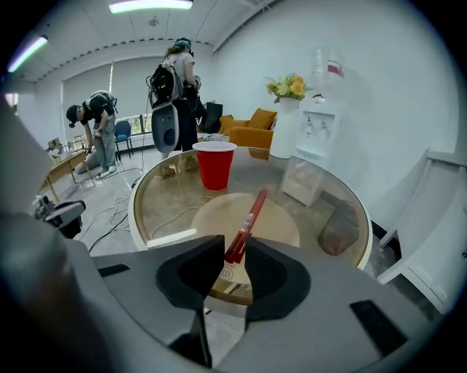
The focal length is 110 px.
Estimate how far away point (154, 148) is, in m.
2.452
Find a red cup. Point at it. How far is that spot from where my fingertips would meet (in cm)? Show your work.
Where the fingertips would meet: pixel (228, 234), depth ≈ 10.7 cm
Red cup: pixel (214, 166), depth ≈ 18.0 cm
Ahead = object depth - fingertip depth = 18.0 - 10.7 = 7.3 cm
Right of the fingertips ≈ -2.6 cm
Down from the fingertips ≈ -8.0 cm
Distance = √(ahead² + right² + down²) = √(7.3² + (-2.6)² + (-8.0)²) = 11.1 cm
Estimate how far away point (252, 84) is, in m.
1.381
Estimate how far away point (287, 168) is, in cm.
34.8
